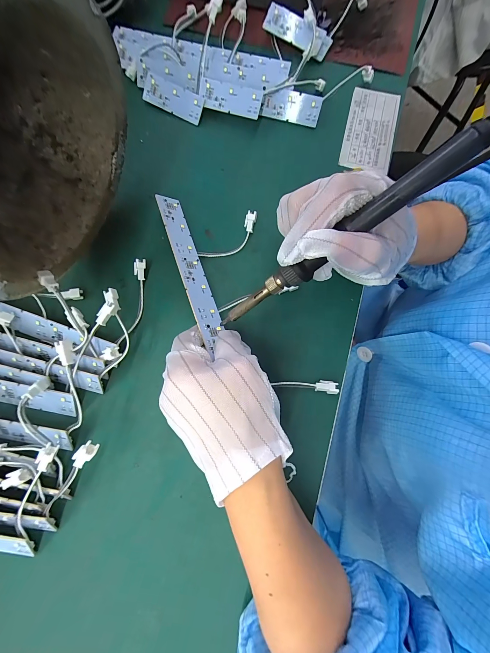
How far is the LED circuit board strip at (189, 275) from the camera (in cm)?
23.3
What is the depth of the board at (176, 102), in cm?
27.5
